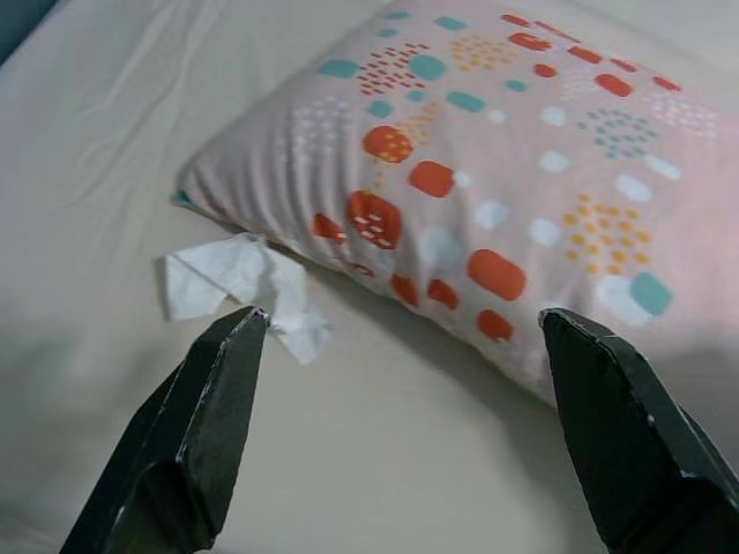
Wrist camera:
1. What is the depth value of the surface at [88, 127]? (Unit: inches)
approximately 17.2in
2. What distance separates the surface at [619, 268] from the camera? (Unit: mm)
approximately 290mm
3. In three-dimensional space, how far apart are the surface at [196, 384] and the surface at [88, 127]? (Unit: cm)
approximately 46.0cm
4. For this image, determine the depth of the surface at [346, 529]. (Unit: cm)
approximately 31.9cm
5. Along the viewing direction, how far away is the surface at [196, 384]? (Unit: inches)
approximately 3.0in
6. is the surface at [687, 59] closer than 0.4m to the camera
no
